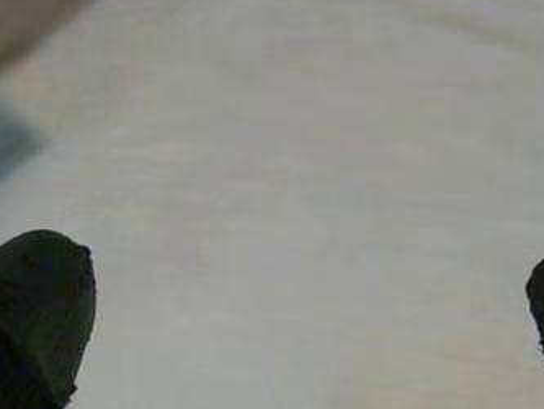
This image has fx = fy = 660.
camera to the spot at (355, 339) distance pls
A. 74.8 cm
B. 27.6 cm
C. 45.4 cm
B.
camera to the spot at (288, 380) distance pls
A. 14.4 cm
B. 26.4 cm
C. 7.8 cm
B.
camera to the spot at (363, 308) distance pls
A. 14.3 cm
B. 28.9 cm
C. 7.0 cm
B.
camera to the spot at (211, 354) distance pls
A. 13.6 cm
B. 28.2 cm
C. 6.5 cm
B.
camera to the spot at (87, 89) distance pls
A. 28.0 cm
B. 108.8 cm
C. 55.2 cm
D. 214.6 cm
C.
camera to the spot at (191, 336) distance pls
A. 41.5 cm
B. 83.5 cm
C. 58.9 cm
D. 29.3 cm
D.
